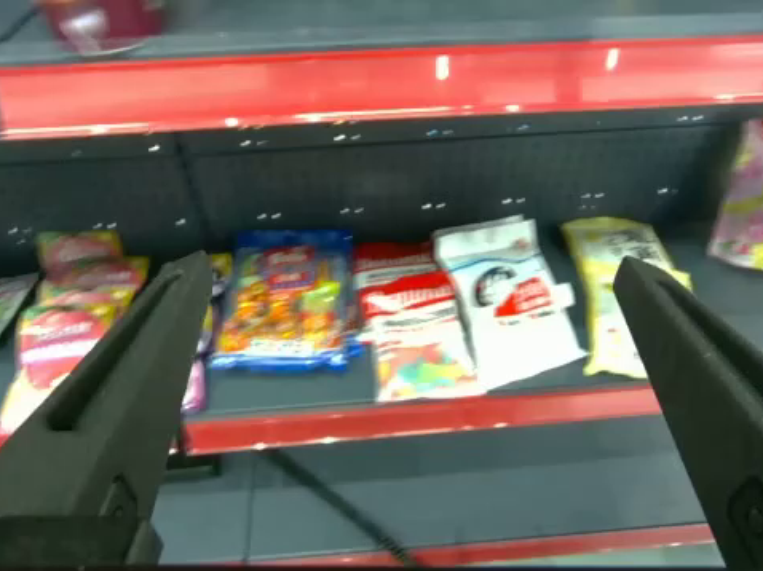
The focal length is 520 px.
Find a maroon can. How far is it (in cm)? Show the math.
Location: (102, 26)
Edge pixels: (51, 27), (162, 27)
Apparent span = 162 - 51 = 111 px
Physical span ≈ 6.3 cm
Distance = focal length × physical span / apparent span = 520 × 6.3 / 111 = 29.5 cm
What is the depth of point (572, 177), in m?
0.749
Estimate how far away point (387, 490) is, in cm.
92.5
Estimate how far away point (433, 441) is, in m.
0.978
